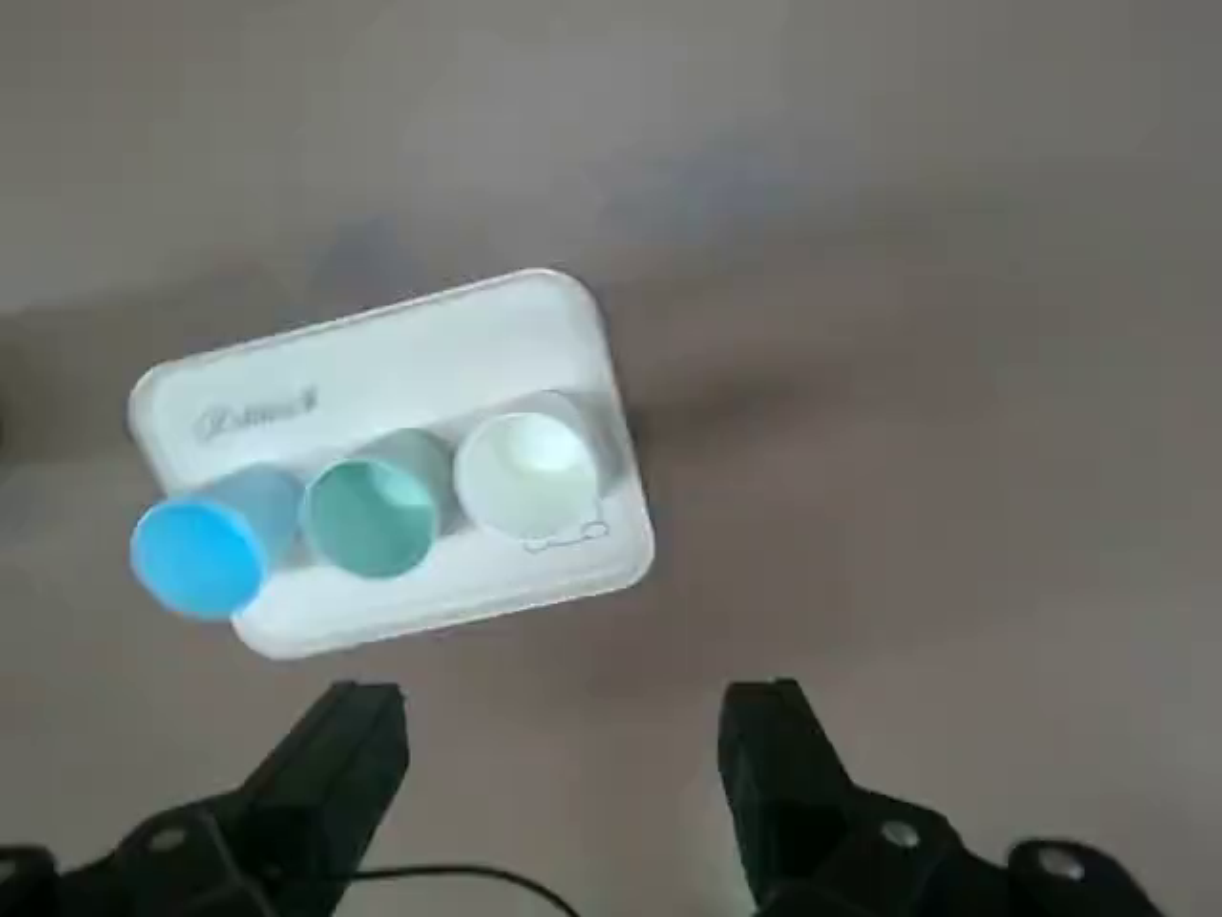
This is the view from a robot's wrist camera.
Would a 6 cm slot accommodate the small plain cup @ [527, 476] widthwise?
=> no
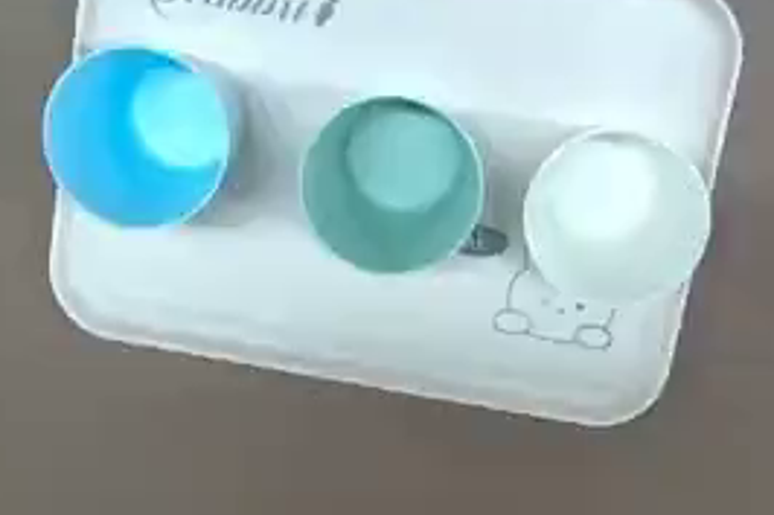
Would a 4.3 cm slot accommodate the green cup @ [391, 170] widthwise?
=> no
